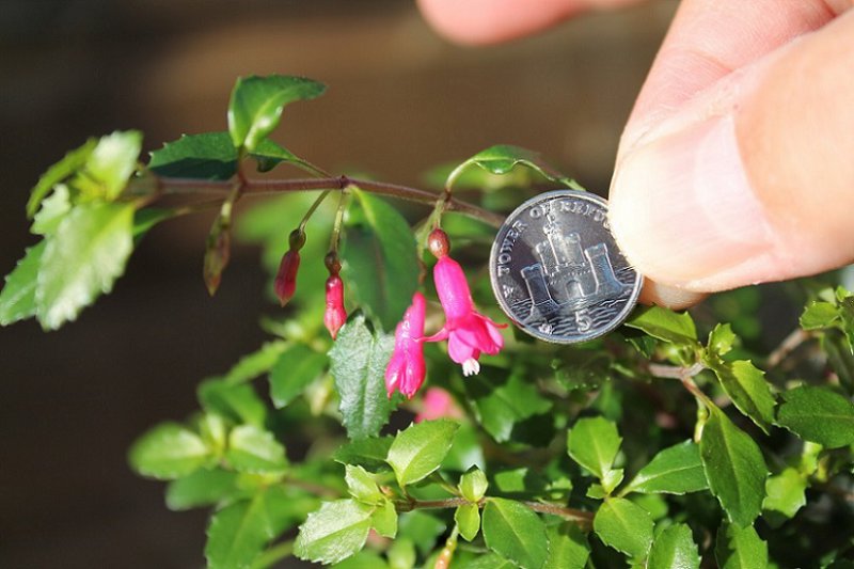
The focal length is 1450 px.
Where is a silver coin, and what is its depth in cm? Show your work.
Location: (562, 269)
Endpoints: (527, 201), (597, 336)
Apparent span = sqrt((597 - 527)^2 + (336 - 201)^2) = 152 px
True span ≈ 1.9 cm
Distance = focal length * true span / apparent span = 1450 * 1.9 / 152 = 18.1 cm
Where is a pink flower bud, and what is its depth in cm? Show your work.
Location: (408, 351)
Endpoints: (401, 392), (417, 293)
Apparent span = sqrt((417 - 401)^2 + (392 - 293)^2) = 100 px
True span ≈ 1.2 cm
Distance = focal length * true span / apparent span = 1450 * 1.2 / 100 = 17.4 cm
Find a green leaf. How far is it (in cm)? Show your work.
Location: (379, 259)
Endpoints: (368, 193), (391, 331)
Apparent span = sqrt((391 - 368)^2 + (331 - 193)^2) = 140 px
True span ≈ 1.5 cm
Distance = focal length * true span / apparent span = 1450 * 1.5 / 140 = 15.5 cm
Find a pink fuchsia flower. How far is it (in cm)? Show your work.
Location: (460, 312)
Endpoints: (433, 230), (479, 370)
Apparent span = sqrt((479 - 433)^2 + (370 - 230)^2) = 147 px
True span ≈ 1.8 cm
Distance = focal length * true span / apparent span = 1450 * 1.8 / 147 = 17.8 cm
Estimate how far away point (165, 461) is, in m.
0.205
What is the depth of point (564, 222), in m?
0.179
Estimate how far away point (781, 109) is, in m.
0.160
